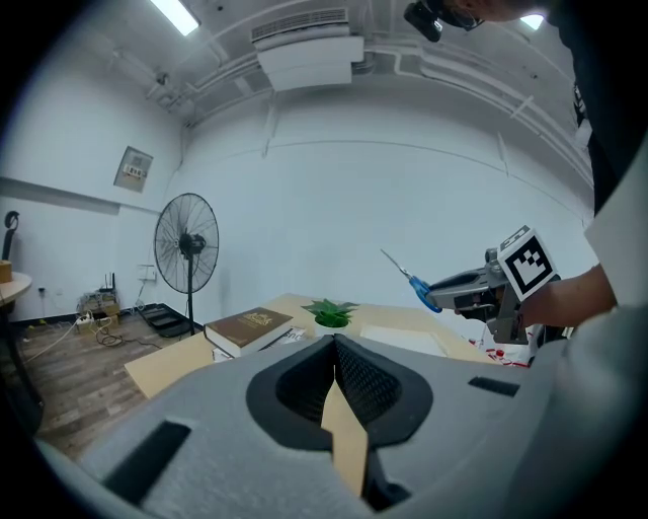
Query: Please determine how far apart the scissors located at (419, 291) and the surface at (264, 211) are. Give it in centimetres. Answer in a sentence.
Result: The scissors located at (419, 291) and the surface at (264, 211) are 135.5 centimetres apart.
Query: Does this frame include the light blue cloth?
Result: no
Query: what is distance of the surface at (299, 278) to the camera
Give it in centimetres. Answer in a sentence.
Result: The camera sees the surface at (299, 278) at a depth of 122.1 centimetres.
